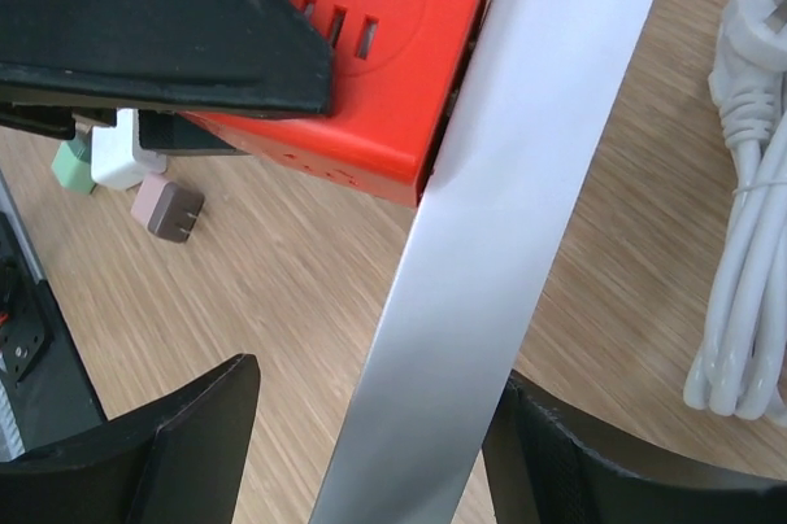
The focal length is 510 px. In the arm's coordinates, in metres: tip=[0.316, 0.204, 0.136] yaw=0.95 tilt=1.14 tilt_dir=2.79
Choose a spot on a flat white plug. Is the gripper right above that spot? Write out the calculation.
Flat white plug: at (475, 260)
Going straight down, the gripper lands at: (489, 388)
Gap right in the image ≈ 0.045 m (measured parallel to the ground, though from here the point appears left of the landing spot)
Gap up in the image ≈ 0.020 m
Image right, in the arm's axes = (cos(yaw), sin(yaw)) = (cos(0.95), sin(0.95)) = (0.582, 0.813)
Image up, in the arm's axes = (-sin(yaw), cos(yaw)) = (-0.813, 0.582)
Move = gap right × image right + gap up × image up = 0.045 × (0.582, 0.813) + 0.020 × (-0.813, 0.582) = (0.010, 0.048) m
Target = tip + move = (0.316, 0.204) + (0.010, 0.048) = (0.326, 0.252) m
Distance to move = √(0.010² + 0.048²) = 0.049 m
Lined up (within 0.02 m)? 0.049 ≥ 0.02, so no
